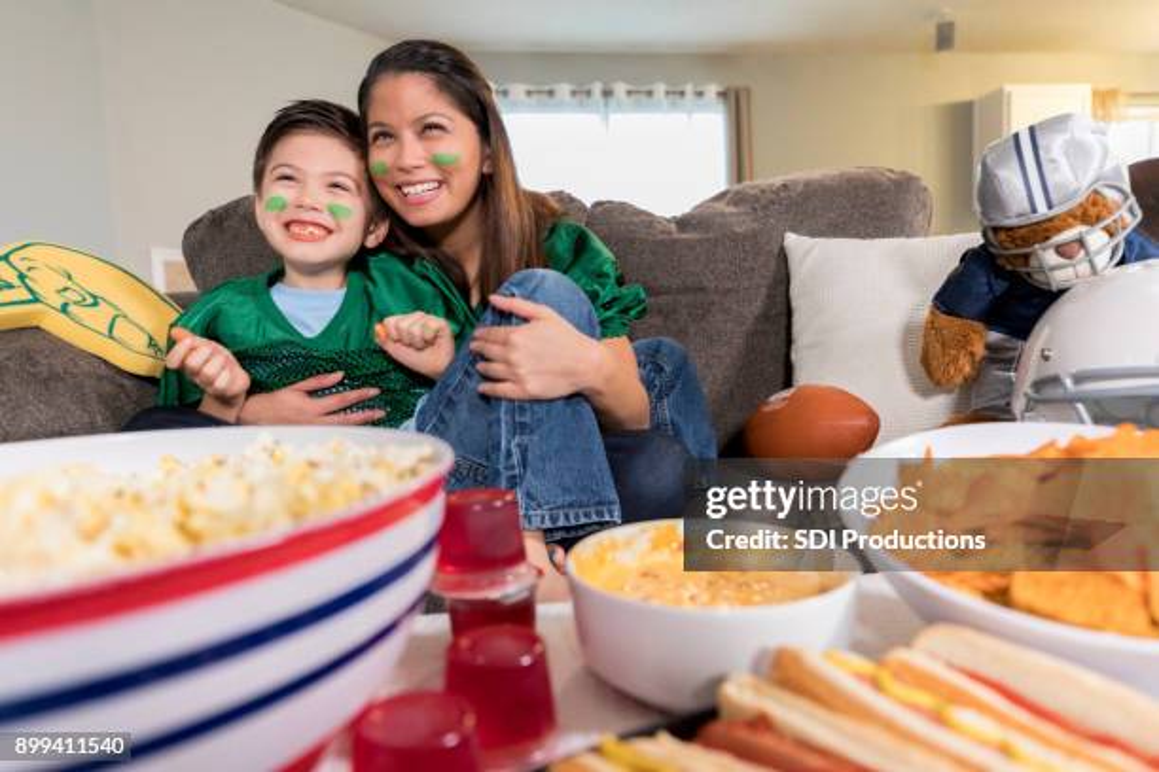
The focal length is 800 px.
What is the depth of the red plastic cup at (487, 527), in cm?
48.5
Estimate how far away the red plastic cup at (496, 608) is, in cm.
48.3
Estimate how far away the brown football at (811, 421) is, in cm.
129.5
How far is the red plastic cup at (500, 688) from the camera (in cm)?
38.8
